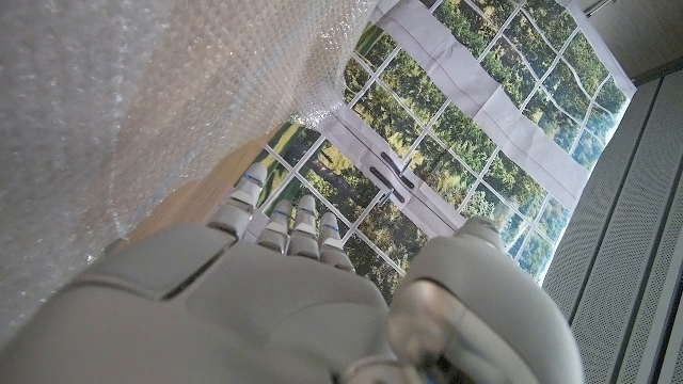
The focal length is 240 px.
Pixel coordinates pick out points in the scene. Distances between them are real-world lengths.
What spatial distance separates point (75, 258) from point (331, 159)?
0.465 metres

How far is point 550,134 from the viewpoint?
729 millimetres

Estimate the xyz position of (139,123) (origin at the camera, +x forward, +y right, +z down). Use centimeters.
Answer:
(18.4, -16.0, -5.5)

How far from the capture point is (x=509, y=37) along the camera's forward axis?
0.735 meters

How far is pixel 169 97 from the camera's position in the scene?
0.195 meters

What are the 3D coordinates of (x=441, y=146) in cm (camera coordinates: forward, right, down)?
(65.9, 26.4, -13.7)

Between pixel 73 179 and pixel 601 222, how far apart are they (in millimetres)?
1965

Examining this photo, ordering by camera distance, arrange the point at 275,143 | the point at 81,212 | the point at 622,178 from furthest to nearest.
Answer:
1. the point at 622,178
2. the point at 275,143
3. the point at 81,212

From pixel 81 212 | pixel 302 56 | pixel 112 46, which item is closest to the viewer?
pixel 112 46

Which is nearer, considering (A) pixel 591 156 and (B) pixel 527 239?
(B) pixel 527 239

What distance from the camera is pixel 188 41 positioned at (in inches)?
6.95

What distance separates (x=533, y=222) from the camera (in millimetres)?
664

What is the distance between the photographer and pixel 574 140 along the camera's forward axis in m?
0.741

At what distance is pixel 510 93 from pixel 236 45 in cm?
79.7

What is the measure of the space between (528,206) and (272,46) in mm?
740

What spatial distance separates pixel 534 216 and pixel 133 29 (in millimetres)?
850

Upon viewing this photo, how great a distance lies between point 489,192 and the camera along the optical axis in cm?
66.0

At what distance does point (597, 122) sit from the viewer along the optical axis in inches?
30.56

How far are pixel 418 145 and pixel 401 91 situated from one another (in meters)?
0.146

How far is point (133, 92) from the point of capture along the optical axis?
0.162 m

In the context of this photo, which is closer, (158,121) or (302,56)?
(158,121)

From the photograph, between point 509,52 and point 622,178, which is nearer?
point 509,52

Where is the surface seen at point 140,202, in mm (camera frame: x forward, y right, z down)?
(245, -212, 2)
